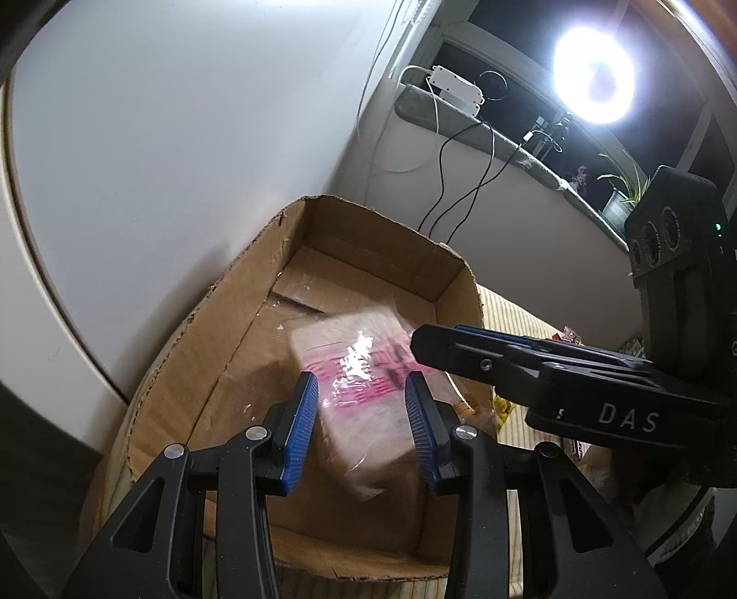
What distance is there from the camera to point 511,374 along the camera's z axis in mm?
84

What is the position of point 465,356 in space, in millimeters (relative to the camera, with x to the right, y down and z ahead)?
(40, 20, 104)

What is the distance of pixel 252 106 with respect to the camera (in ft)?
0.480

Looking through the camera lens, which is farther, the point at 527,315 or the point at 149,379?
the point at 527,315

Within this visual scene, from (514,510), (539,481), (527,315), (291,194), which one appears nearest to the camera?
(539,481)

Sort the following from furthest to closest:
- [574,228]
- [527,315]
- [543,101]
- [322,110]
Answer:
[543,101] → [574,228] → [527,315] → [322,110]

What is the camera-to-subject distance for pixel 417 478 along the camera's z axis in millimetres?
163

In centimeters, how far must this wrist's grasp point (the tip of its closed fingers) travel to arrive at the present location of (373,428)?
2.9

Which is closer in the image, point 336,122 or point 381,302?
point 381,302

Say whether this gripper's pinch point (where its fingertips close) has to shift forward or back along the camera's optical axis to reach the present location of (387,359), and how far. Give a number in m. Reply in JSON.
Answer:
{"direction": "forward", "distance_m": 0.039}

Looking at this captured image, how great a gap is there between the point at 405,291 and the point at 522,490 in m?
0.239

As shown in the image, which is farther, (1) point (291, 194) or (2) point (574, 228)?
(2) point (574, 228)

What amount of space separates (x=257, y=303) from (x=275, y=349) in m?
0.037

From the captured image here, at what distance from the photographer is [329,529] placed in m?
0.124

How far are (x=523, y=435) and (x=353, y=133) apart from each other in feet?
1.917

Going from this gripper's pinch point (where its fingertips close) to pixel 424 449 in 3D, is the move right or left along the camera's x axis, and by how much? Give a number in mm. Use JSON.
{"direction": "right", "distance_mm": 19}

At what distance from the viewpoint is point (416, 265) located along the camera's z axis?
0.901 feet

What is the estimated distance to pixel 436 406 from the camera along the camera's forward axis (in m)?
0.092

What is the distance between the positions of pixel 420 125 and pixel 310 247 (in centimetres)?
42.3

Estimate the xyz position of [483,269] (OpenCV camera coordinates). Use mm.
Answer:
(314, -96, 691)

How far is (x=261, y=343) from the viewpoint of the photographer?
19.1 centimetres

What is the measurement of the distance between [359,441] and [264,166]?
0.761ft

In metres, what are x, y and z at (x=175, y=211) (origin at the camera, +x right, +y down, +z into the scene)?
(-0.107, -0.054, 0.130)

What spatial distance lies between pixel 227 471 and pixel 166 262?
13.9 cm

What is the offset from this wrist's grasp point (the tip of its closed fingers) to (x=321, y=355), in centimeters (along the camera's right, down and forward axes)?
(-2.4, -0.6, 2.9)

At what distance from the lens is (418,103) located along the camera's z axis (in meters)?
0.465

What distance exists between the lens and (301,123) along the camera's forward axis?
0.250 metres
